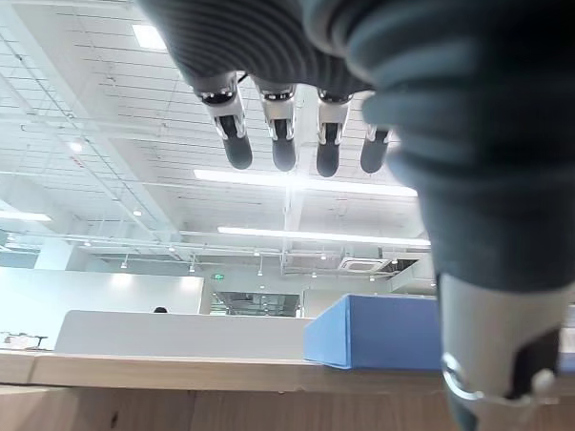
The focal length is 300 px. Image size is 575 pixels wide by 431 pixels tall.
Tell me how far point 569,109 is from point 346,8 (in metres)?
0.04

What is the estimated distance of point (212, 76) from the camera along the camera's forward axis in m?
0.10

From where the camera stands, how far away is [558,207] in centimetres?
4.9

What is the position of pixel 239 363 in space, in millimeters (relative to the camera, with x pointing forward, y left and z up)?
(207, 34, -105)

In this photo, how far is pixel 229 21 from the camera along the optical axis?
7.7cm

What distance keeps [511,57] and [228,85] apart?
0.10 m

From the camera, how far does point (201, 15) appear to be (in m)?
0.08

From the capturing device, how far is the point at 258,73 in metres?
0.10

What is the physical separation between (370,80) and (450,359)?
0.07m

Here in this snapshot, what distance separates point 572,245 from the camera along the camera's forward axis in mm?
51

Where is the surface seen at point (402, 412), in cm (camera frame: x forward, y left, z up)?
(37.8, -15.2, -26.0)

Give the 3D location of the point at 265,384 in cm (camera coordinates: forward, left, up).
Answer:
(20.3, 1.5, -11.8)

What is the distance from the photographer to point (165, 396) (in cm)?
32.8

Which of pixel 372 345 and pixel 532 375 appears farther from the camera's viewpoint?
pixel 372 345

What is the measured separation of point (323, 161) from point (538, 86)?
0.17 meters

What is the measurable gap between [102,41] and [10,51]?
771mm

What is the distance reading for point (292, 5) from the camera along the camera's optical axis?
70 millimetres

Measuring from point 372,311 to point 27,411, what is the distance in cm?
21.9

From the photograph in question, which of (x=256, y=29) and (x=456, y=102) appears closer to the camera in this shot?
(x=456, y=102)

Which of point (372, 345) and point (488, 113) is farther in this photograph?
point (372, 345)

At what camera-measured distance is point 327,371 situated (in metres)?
0.21

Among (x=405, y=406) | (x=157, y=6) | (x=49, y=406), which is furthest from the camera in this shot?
(x=405, y=406)

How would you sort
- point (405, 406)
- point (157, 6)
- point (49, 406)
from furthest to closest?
1. point (405, 406)
2. point (49, 406)
3. point (157, 6)
